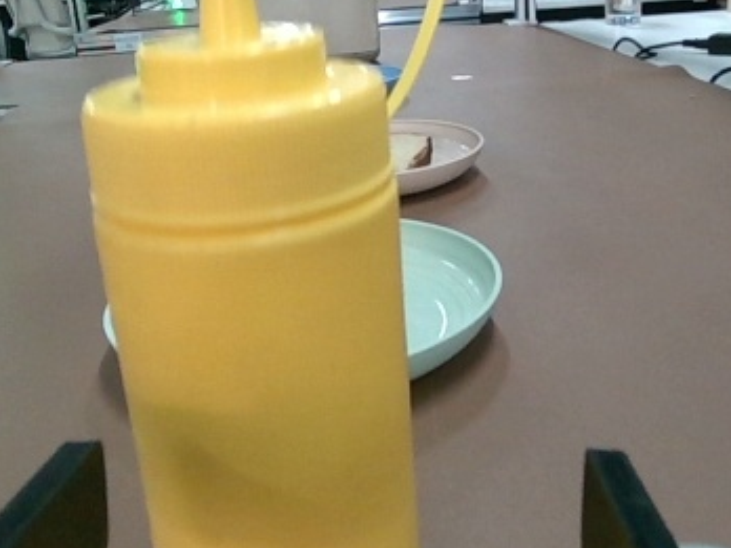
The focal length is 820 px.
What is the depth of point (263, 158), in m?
0.141
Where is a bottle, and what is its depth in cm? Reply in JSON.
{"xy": [240, 158], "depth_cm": 14.1}
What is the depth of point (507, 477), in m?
0.296
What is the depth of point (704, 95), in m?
0.930
